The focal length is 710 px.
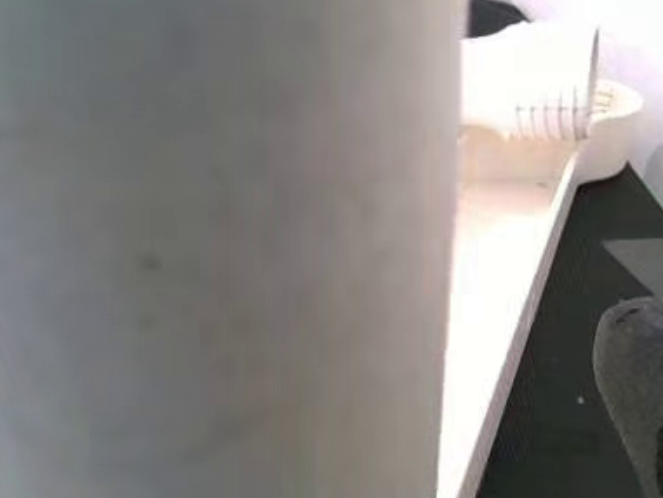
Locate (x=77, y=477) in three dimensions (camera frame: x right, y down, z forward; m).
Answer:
(-0.019, 0.017, 0.052)

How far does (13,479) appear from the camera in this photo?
2.09 inches

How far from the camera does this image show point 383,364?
0.199 ft

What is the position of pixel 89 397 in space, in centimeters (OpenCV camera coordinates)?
(-1.7, 1.1, 4.9)

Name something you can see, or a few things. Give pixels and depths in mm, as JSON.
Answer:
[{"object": "leg", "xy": [157, 249], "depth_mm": 47}]

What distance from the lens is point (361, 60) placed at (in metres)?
0.048

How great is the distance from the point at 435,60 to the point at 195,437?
3.4cm

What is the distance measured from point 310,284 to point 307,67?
1.6 centimetres

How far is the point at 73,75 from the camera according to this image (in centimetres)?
4.1

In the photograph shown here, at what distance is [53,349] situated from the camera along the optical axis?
0.155 ft

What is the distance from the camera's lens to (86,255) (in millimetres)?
45

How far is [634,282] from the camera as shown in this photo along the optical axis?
36.6 centimetres

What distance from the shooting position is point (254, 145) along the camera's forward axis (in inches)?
1.83
